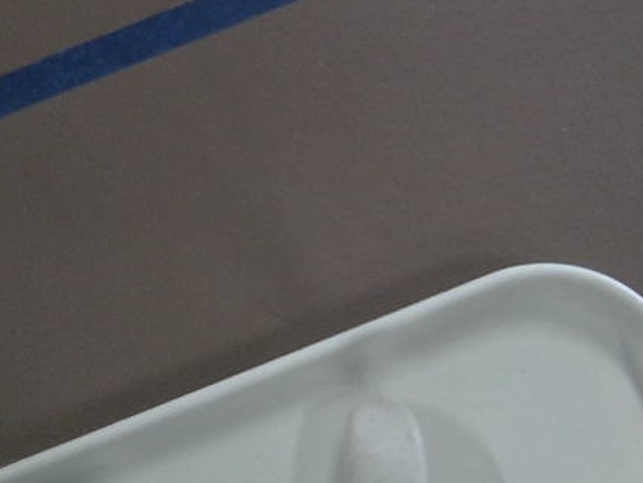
Point [436, 426] is at a depth of 0.166 metres.
The depth at point [2, 447] is 0.171 metres.
Seen from the camera, point [461, 461] lies at a depth of 0.165 metres.
Along the camera's viewing axis, point [422, 423] is 0.166 metres out.
